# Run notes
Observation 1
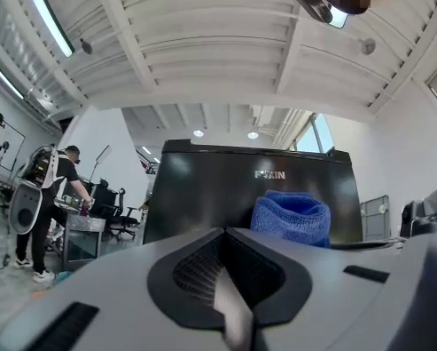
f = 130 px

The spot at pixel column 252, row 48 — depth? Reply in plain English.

The photo places the spot at pixel column 252, row 48 at a depth of 119.6 centimetres.

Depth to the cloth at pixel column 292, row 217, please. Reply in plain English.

Measured from the camera, the cloth at pixel column 292, row 217 is 10.1 centimetres away.

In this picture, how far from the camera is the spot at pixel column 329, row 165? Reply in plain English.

Seen from the camera, the spot at pixel column 329, row 165 lies at a depth of 21.4 centimetres.

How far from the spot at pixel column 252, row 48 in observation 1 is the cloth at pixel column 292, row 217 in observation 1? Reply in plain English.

Measured in 3D, the distance from the cloth at pixel column 292, row 217 in observation 1 to the spot at pixel column 252, row 48 in observation 1 is 195.3 centimetres.

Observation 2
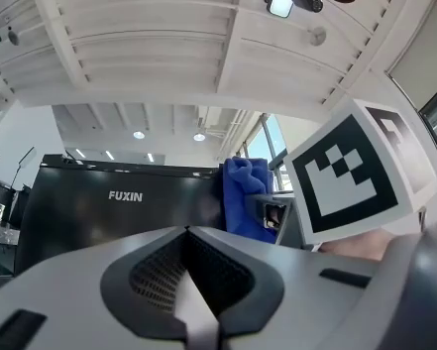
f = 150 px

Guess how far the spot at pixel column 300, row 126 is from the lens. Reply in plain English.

The spot at pixel column 300, row 126 has a depth from the camera of 305.3 centimetres.

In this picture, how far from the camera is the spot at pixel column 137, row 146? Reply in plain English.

From the viewpoint of this photo, the spot at pixel column 137, row 146 is 529.7 centimetres away.

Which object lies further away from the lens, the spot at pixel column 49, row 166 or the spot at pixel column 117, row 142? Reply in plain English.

Comparing the spot at pixel column 117, row 142 and the spot at pixel column 49, row 166, the more distant object is the spot at pixel column 117, row 142.

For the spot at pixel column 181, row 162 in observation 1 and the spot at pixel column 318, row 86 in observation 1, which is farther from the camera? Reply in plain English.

Measured from the camera, the farther of the spot at pixel column 181, row 162 in observation 1 and the spot at pixel column 318, row 86 in observation 1 is the spot at pixel column 318, row 86 in observation 1.

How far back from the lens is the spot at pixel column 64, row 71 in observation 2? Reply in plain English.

The spot at pixel column 64, row 71 in observation 2 has a depth from the camera of 108.6 centimetres.

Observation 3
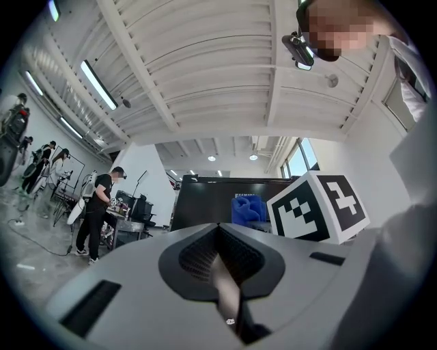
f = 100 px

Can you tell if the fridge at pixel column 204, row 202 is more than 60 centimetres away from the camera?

no

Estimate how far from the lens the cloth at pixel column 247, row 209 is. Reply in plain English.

By my estimate, the cloth at pixel column 247, row 209 is 20.3 centimetres from the camera.

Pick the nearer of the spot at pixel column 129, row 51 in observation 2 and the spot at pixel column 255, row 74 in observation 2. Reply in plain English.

Comparing the spot at pixel column 129, row 51 in observation 2 with the spot at pixel column 255, row 74 in observation 2, the nearer to the camera is the spot at pixel column 129, row 51 in observation 2.

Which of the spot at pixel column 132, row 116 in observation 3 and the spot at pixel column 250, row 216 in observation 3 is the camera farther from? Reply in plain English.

Of the spot at pixel column 132, row 116 in observation 3 and the spot at pixel column 250, row 216 in observation 3, the more distant from the viewpoint is the spot at pixel column 132, row 116 in observation 3.

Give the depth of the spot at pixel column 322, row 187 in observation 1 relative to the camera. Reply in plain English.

The depth at the spot at pixel column 322, row 187 in observation 1 is 20.2 centimetres.

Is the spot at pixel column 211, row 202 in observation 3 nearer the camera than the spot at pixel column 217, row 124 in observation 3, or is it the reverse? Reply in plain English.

When the spot at pixel column 211, row 202 in observation 3 and the spot at pixel column 217, row 124 in observation 3 are compared by distance to the camera, the closer is the spot at pixel column 211, row 202 in observation 3.

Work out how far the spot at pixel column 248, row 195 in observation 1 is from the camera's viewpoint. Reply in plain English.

Measured from the camera, the spot at pixel column 248, row 195 in observation 1 is 20.9 centimetres away.

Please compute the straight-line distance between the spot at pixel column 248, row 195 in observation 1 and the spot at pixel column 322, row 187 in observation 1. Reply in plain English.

Going straight from the spot at pixel column 248, row 195 in observation 1 to the spot at pixel column 322, row 187 in observation 1 covers 13.9 centimetres.

